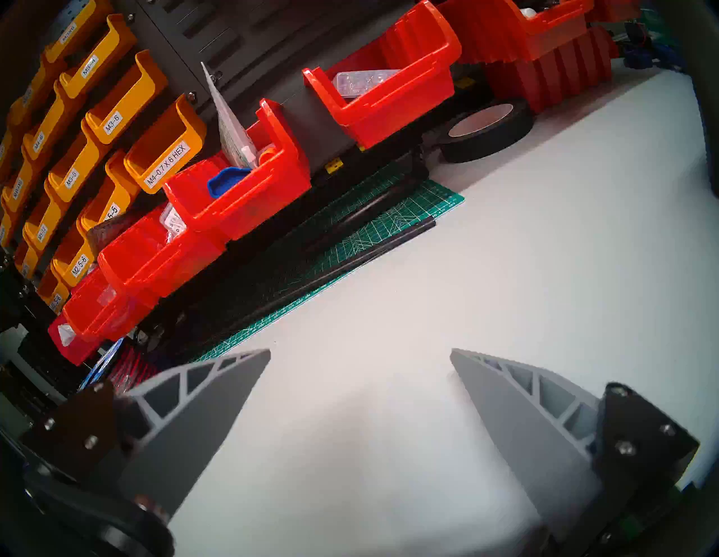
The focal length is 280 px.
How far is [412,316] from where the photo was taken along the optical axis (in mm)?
171

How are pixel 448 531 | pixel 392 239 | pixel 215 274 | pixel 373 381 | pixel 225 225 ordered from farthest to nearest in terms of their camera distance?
pixel 215 274 > pixel 392 239 > pixel 225 225 > pixel 373 381 > pixel 448 531

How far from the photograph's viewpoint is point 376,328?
18.3cm

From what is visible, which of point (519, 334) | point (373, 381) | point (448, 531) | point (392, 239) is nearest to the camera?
point (448, 531)

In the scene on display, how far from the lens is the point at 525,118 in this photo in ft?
0.844

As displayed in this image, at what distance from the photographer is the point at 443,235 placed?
21.5cm

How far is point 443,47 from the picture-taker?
6.35 inches

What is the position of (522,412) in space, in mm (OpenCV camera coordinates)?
(43, 35, 67)

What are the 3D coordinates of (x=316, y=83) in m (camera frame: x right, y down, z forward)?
(-0.028, -0.132, 0.169)

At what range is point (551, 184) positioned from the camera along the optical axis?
0.609 ft

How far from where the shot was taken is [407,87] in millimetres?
175

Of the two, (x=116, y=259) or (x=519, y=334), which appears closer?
(x=519, y=334)

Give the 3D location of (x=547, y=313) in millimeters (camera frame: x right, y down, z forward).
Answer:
(90, 16, 122)

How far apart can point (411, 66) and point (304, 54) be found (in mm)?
206

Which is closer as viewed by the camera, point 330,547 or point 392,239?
point 330,547

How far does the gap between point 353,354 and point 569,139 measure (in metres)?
0.262

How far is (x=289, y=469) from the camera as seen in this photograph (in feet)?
0.451

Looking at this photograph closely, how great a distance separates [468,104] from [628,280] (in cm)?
39.1

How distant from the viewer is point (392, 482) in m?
0.107

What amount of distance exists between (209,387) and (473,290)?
0.142m

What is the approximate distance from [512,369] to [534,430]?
21mm

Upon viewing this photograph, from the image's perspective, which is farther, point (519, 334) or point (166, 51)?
point (166, 51)

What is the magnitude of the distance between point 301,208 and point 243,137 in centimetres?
25.8
